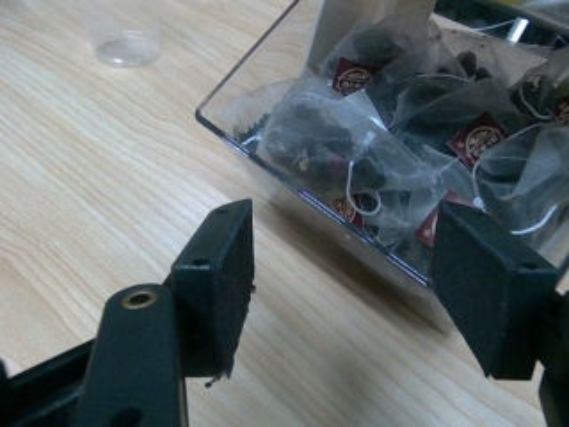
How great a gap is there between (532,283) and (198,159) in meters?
0.205

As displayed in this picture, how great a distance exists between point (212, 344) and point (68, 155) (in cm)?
20.4

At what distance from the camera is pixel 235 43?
0.339 m

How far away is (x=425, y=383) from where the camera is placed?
16.4cm

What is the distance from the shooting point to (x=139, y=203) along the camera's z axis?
0.705ft

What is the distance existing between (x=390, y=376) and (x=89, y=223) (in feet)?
0.541

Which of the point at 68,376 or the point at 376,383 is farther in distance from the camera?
the point at 376,383

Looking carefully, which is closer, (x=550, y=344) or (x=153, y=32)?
(x=550, y=344)

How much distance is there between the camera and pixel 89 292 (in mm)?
179

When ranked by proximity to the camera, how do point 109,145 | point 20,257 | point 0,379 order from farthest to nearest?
point 109,145 > point 20,257 > point 0,379

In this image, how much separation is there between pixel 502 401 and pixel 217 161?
0.194m

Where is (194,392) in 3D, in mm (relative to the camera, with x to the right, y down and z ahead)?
(-36, 71, 156)

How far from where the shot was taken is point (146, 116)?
0.864ft

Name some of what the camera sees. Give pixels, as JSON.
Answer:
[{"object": "tea bags", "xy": [347, 152]}]

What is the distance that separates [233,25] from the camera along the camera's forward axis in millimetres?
359

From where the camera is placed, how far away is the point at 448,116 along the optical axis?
16.7cm

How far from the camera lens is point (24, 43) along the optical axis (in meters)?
0.307

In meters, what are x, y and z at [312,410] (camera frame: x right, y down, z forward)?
(0.011, 0.079, 0.154)
